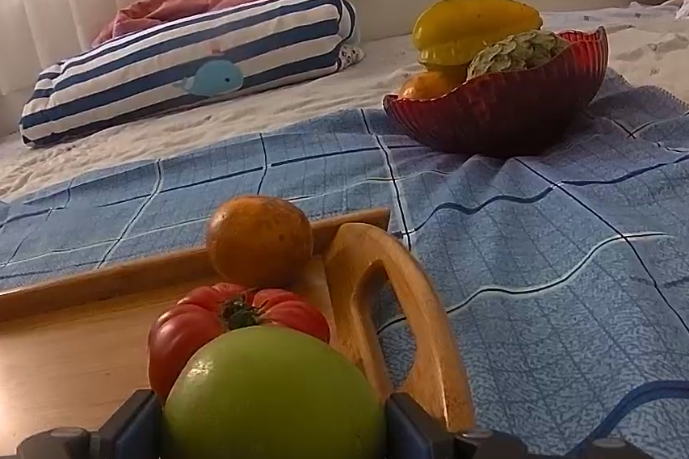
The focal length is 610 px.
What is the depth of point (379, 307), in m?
0.262
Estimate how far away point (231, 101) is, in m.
1.102
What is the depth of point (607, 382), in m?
0.179
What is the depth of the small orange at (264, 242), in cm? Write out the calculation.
Real span ≈ 5.4 cm
Endpoints: (206, 242), (314, 242)
Apparent span = 314 - 206 = 108 px
Depth = focal length × real span / apparent span = 610 × 5.4 / 108 = 30.5 cm
